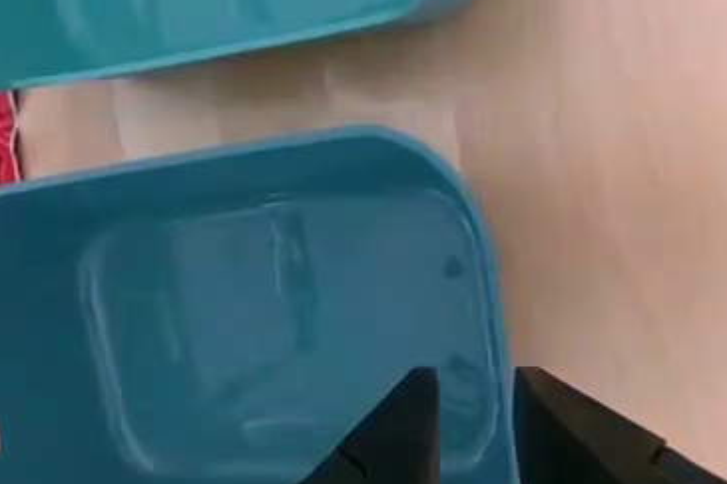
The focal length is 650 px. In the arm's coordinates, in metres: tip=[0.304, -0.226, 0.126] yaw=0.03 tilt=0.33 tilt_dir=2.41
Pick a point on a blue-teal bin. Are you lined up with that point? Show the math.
Blue-teal bin: pixel (24, 2)
Where the gripper would land: (527, 288)
Error right in the image ~ -0.185 m
Error up in the image ~ 0.104 m
Image right, in the arm's axes = (cos(yaw), sin(yaw)) = (cos(0.03), sin(0.03)) = (1.000, 0.030)
Image up, in the arm's axes = (-sin(yaw), cos(yaw)) = (-0.030, 1.000)
Move = error right * image right + error up * image up = -0.185 * (1.000, 0.030) + 0.104 * (-0.030, 1.000) = (-0.188, 0.098) m
New position = tip + move = (0.304, -0.226) + (-0.188, 0.098) = (0.116, -0.128) m
Length of the move = sqrt((-0.188)**2 + 0.098**2) = 0.212 m
Lined up (within 0.02 m)? 0.212 >= 0.02, so no
